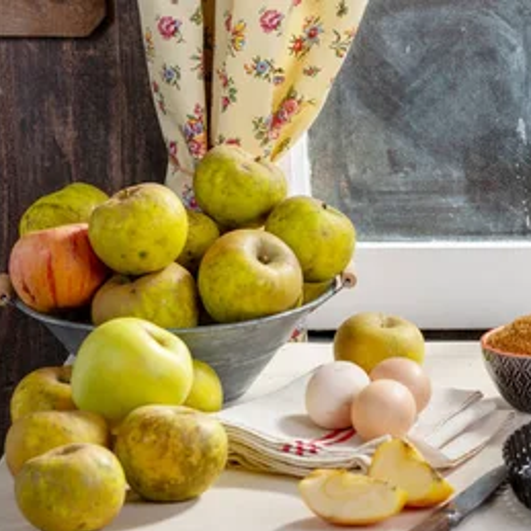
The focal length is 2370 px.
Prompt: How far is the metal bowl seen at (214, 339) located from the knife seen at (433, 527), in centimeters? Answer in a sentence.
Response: Taking depth into account, the metal bowl seen at (214, 339) and the knife seen at (433, 527) are 32.6 centimeters apart.

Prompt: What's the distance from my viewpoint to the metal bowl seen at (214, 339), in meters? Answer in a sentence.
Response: The distance from the camera to the metal bowl seen at (214, 339) is 2.114 meters.

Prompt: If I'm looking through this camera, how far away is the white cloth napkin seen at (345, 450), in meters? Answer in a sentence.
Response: Along the camera's viewing axis, the white cloth napkin seen at (345, 450) is 2.059 meters out.

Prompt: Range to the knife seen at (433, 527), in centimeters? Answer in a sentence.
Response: The distance between the lens and the knife seen at (433, 527) is 191.4 centimeters.

